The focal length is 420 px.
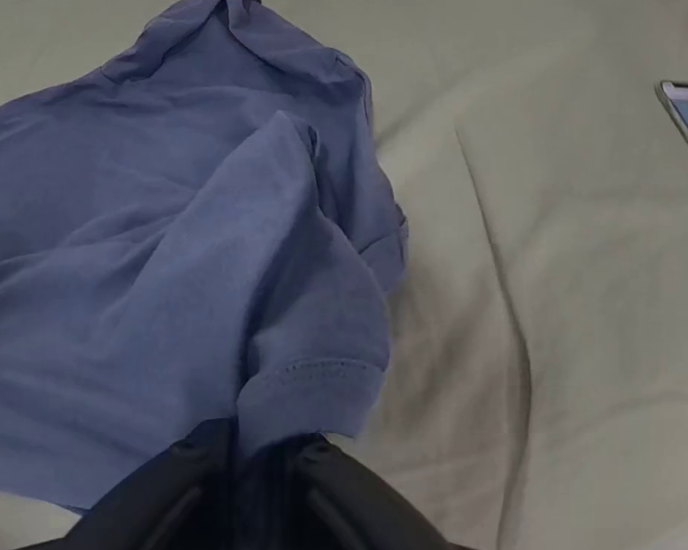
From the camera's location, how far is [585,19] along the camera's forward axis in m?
0.309

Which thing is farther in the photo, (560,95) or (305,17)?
(305,17)

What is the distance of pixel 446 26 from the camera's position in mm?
306

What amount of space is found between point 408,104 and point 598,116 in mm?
139

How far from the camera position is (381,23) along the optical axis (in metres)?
0.313

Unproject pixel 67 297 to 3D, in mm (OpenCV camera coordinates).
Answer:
(-134, 13, 175)

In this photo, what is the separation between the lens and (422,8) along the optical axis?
322 millimetres

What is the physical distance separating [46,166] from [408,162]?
9.75 inches

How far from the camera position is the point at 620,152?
0.237 metres

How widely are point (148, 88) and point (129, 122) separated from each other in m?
0.034

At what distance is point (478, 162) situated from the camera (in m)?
0.236

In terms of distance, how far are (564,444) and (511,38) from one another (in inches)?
11.66

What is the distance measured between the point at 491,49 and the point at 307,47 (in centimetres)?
14.7

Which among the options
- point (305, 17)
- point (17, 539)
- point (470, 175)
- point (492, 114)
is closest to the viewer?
point (17, 539)

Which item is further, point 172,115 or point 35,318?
point 172,115

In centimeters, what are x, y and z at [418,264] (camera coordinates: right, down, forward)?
(3.7, -0.5, 20.7)

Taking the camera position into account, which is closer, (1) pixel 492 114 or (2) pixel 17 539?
(2) pixel 17 539

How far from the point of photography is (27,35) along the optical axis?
39.1cm

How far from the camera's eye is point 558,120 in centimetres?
25.1

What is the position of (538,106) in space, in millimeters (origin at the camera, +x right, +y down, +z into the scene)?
(137, -111, 258)

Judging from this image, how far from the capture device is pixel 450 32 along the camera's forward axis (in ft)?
0.989

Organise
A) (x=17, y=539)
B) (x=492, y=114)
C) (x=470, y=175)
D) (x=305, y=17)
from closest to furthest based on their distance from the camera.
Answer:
(x=17, y=539)
(x=470, y=175)
(x=492, y=114)
(x=305, y=17)

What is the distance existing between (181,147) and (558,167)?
0.758 feet
